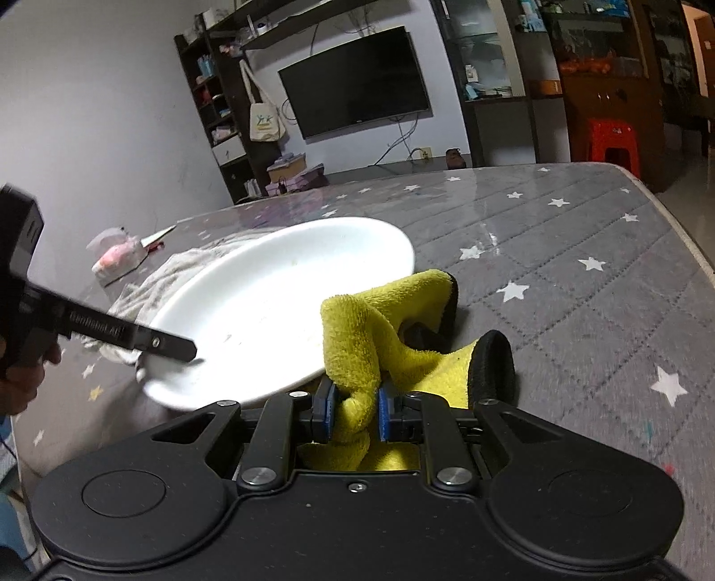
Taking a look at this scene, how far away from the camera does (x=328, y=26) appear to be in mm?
1766

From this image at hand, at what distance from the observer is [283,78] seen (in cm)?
208.5

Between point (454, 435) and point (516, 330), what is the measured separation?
4.84 inches

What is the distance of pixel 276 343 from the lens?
220 mm

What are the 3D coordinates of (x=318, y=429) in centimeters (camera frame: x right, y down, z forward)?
(-1.1, 3.5, 8.4)

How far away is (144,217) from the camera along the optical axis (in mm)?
1903

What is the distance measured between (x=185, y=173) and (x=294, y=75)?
43.41 inches

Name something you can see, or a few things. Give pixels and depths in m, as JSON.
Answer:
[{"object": "red stool", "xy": [612, 138], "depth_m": 1.270}, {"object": "yellow cloth", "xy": [357, 331], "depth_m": 0.118}]

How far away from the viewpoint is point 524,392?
0.452 feet

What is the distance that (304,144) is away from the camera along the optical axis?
2.442m

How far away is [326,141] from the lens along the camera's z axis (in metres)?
2.365

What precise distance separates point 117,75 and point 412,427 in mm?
2727

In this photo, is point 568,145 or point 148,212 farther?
point 148,212

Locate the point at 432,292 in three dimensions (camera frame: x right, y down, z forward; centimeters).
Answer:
(3.7, -0.2, 16.3)

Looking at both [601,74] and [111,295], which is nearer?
[111,295]

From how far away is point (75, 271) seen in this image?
57.79 inches

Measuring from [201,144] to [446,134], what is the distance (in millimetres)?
1863

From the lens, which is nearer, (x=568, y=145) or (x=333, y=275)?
(x=333, y=275)
